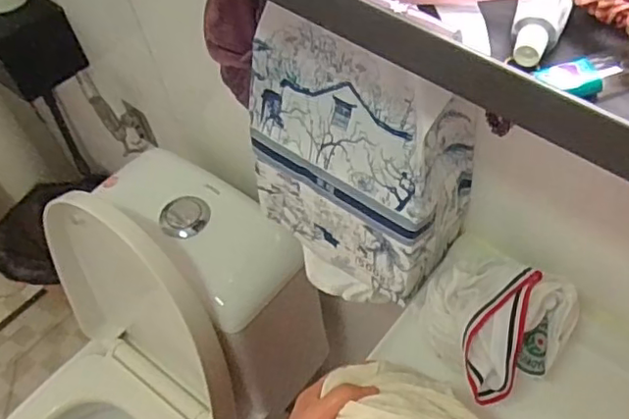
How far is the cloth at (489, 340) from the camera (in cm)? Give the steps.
Opposite edges: (419, 309), (578, 309)
True size: about 14.8 cm
Apparent size = 578 - 419 = 159 px
Focal length: about 610 px
Distance = focal length * true size / apparent size = 610 * 14.8 / 159 = 56.8 cm
